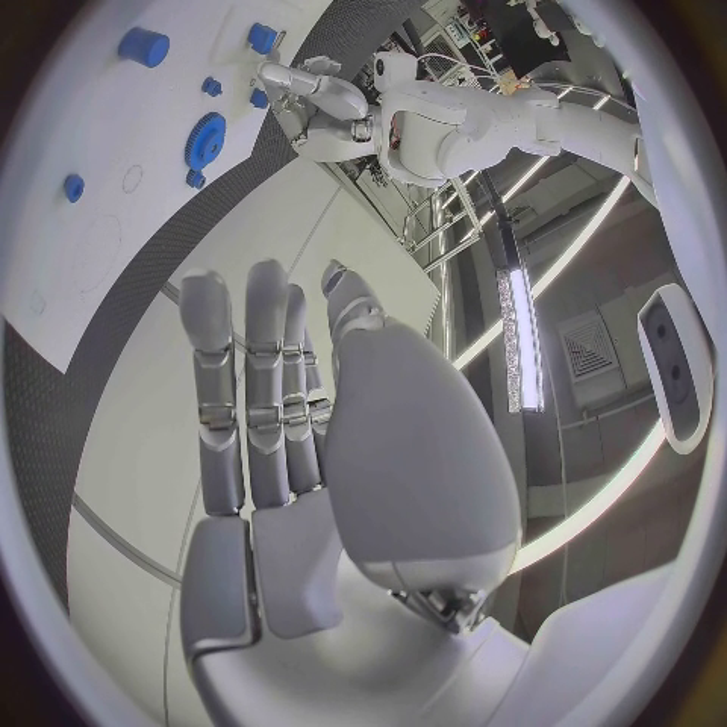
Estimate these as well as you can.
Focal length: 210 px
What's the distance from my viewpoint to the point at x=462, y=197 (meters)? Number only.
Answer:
1.096
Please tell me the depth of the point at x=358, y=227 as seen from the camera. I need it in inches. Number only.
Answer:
45.1
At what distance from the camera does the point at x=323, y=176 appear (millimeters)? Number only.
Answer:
1021
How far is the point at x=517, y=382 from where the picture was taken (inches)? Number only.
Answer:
19.4
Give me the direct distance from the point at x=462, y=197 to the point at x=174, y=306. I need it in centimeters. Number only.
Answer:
167.5
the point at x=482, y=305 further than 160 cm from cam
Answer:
yes
